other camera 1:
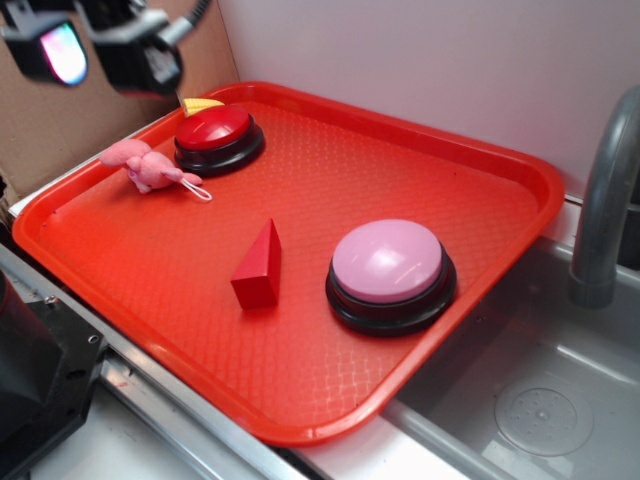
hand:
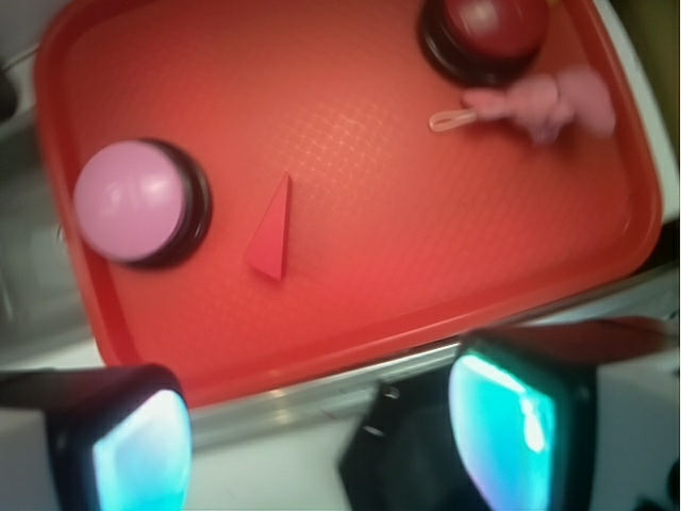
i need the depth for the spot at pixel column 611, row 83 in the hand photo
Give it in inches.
~9.4 in

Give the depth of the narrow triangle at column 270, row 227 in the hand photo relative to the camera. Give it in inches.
~9.3 in

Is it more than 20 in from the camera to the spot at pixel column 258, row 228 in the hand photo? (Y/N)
N

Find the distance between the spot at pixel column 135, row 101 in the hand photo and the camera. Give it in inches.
~9.8 in

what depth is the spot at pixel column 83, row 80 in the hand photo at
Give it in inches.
~9.8 in

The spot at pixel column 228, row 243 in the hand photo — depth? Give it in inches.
~9.8 in

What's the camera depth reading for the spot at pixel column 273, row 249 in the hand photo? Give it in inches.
~9.3 in

